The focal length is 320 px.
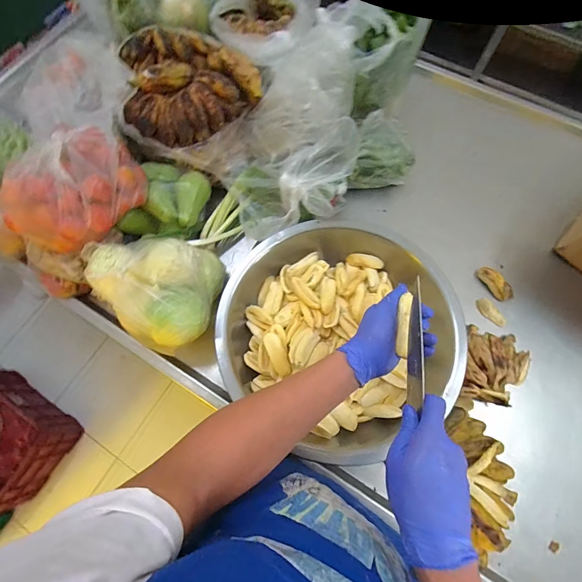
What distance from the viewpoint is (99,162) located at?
59.0 cm

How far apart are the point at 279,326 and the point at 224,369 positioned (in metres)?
0.129

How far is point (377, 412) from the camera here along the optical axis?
2.039 ft

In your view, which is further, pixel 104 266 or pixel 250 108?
pixel 250 108

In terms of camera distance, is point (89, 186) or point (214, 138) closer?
point (89, 186)

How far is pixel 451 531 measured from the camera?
0.972 feet

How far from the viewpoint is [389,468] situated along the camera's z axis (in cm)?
34.1

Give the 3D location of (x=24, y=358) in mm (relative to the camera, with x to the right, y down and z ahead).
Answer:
(-1151, 291, 1382)

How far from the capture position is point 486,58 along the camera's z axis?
1369 millimetres

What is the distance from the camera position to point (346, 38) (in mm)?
614

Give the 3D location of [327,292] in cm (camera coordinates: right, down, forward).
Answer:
(7.4, 0.3, 65.3)

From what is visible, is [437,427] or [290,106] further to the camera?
[290,106]

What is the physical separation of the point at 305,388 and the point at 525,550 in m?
0.561

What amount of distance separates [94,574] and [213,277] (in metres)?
0.522

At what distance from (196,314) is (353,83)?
578mm

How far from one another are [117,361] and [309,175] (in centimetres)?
119.0

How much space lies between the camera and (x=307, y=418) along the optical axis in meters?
0.388

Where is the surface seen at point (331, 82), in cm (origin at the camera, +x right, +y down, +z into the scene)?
(8.2, -42.6, 65.2)

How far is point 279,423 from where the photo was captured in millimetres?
371

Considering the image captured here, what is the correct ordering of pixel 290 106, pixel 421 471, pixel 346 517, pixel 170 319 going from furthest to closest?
pixel 290 106 → pixel 170 319 → pixel 346 517 → pixel 421 471

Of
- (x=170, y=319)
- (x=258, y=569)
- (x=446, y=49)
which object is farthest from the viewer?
(x=446, y=49)

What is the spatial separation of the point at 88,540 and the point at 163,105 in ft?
2.389

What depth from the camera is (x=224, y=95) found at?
2.291ft
